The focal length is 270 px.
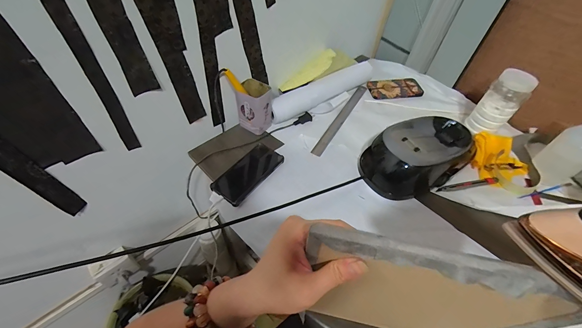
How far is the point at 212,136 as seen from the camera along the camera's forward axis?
2.281 feet

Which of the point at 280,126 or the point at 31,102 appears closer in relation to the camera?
the point at 31,102

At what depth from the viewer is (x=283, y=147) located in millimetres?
673

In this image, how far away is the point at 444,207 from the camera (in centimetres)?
60.8

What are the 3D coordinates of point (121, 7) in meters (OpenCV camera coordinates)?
(-0.273, -0.252, 0.440)

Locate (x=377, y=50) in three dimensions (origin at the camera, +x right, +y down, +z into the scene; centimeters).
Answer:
(29.8, -39.2, 94.0)

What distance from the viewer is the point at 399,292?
1.374 ft

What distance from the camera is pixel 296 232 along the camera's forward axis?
0.796 feet

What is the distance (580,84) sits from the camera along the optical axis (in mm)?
669

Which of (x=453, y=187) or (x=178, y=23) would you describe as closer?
(x=178, y=23)

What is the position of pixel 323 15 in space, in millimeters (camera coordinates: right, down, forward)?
(86, -390, 718)

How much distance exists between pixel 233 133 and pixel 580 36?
32.21 inches

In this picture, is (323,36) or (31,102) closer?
(31,102)

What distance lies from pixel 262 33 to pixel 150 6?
25.1 cm

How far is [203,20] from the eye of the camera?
0.511 meters

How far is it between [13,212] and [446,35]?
107.8 cm

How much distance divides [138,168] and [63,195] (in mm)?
139

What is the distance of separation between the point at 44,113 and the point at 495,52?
1.001 m

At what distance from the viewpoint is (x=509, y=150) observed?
654mm

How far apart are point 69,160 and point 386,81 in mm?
836

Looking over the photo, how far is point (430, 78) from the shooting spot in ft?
2.834

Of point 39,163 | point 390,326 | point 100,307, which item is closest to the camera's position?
point 390,326

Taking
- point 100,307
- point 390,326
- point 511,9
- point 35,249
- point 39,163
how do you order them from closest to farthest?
point 390,326
point 39,163
point 35,249
point 511,9
point 100,307
